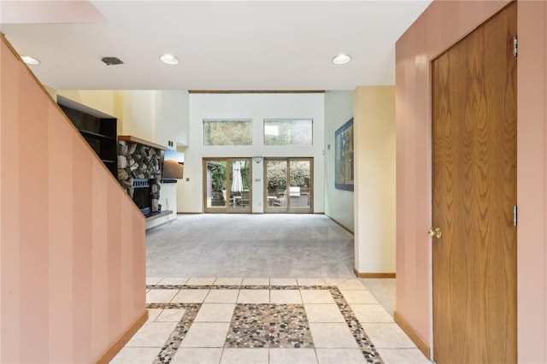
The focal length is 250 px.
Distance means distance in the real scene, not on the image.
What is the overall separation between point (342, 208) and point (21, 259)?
6148 mm

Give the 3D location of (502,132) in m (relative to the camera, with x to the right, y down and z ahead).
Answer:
(1.10, -0.24, 1.22)

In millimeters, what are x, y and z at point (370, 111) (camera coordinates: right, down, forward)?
(1212, -881, 3160)

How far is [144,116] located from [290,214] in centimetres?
544

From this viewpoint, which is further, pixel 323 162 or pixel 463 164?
pixel 323 162

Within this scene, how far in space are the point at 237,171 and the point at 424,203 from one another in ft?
26.2

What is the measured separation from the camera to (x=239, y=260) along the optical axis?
3932 millimetres

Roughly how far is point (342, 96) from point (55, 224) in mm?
6367

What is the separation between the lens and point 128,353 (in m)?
1.82

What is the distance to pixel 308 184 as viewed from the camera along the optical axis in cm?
935

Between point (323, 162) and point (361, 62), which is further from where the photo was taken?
point (323, 162)

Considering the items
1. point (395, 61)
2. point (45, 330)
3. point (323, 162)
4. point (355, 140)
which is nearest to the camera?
point (45, 330)

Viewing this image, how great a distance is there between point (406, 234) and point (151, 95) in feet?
21.6

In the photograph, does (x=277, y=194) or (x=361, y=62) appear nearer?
(x=361, y=62)

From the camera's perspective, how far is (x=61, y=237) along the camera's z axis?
4.50 ft

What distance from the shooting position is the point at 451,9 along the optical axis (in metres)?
1.53

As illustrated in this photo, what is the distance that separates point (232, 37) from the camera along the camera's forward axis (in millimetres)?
2066

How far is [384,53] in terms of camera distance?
2344 mm

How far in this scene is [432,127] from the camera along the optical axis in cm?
176

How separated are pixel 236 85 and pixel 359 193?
2048 mm

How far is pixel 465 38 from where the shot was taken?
4.79 ft

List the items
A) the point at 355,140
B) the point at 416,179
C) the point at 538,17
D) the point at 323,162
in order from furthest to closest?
the point at 323,162 → the point at 355,140 → the point at 416,179 → the point at 538,17

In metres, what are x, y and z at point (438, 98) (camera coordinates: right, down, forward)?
(1.11, -0.56, 1.69)
